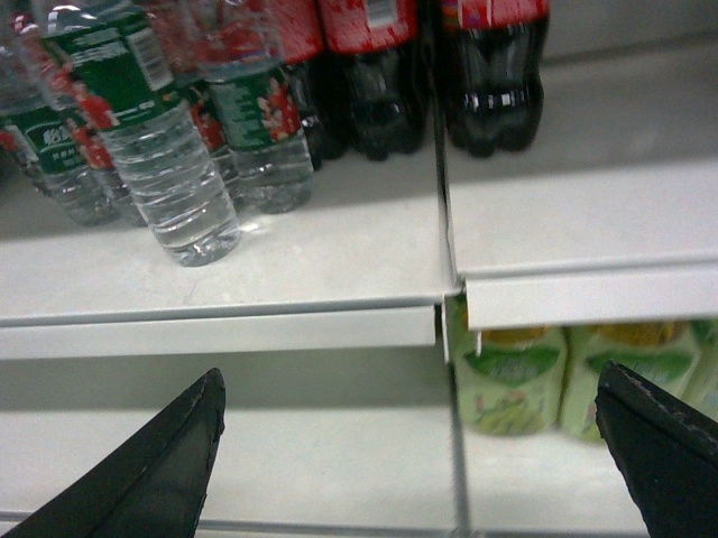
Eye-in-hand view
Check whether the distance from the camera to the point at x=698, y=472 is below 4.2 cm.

No.

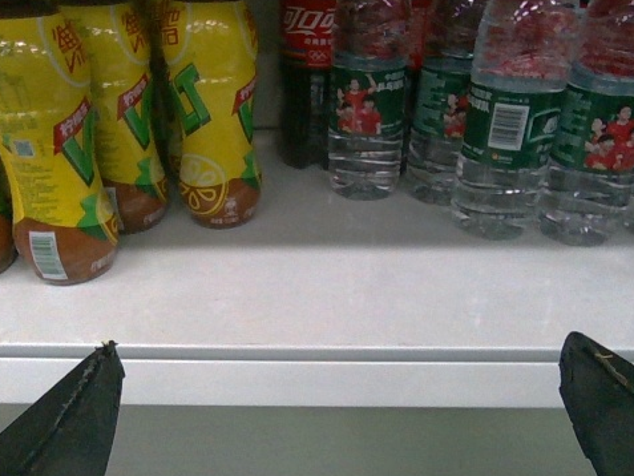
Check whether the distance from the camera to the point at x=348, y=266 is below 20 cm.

No.

